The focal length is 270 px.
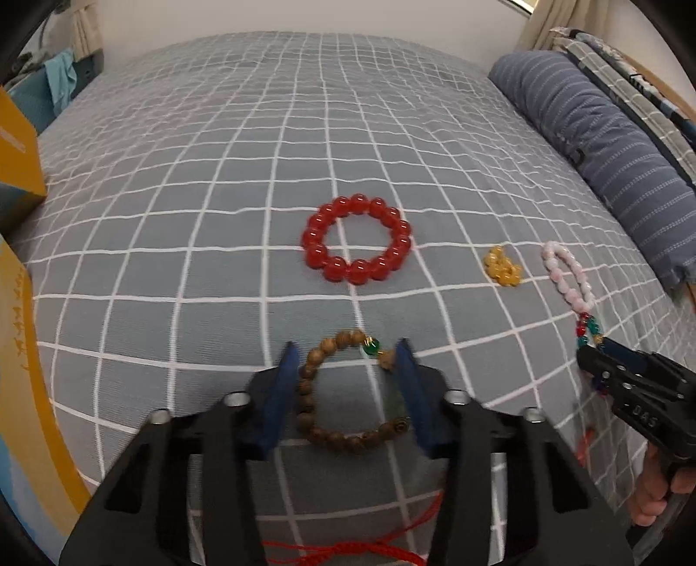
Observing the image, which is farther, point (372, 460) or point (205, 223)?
point (205, 223)

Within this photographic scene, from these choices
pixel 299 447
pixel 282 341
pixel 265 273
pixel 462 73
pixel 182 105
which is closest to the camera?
pixel 299 447

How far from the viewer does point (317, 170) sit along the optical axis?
0.698 ft

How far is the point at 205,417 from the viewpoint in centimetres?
6.6

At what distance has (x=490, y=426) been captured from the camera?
0.203ft

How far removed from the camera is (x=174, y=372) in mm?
105

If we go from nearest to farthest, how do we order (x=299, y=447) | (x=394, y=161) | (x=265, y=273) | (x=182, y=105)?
(x=299, y=447)
(x=265, y=273)
(x=394, y=161)
(x=182, y=105)

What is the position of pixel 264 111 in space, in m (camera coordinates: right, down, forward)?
(-0.107, -0.229, 0.285)

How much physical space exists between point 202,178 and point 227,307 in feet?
0.426

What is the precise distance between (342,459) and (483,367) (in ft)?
0.291

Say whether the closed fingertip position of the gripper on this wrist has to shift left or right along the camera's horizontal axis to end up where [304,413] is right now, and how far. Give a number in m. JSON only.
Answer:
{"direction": "left", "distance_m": 0.018}

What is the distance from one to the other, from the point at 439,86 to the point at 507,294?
639 mm

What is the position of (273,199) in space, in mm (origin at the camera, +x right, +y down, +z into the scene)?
(-53, -64, 184)

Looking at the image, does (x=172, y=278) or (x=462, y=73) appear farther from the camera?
(x=462, y=73)

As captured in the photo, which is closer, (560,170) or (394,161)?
(394,161)

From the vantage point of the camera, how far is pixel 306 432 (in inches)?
3.99

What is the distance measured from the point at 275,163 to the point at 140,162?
0.158 meters

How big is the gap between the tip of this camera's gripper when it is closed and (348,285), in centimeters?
4.0

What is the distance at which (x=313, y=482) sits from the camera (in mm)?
91

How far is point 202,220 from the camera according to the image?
161 mm

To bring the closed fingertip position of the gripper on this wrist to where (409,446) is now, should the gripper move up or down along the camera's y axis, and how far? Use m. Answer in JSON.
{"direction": "down", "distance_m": 0.038}

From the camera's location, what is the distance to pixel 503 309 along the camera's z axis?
0.507ft

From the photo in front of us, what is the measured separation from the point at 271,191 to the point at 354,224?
69 millimetres

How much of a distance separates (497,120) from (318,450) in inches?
27.06

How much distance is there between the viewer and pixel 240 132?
0.243 metres

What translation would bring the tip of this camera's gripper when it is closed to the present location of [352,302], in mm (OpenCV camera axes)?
(3, -26, 13)

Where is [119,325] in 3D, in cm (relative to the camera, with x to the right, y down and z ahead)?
(-12.7, 2.2, 10.9)
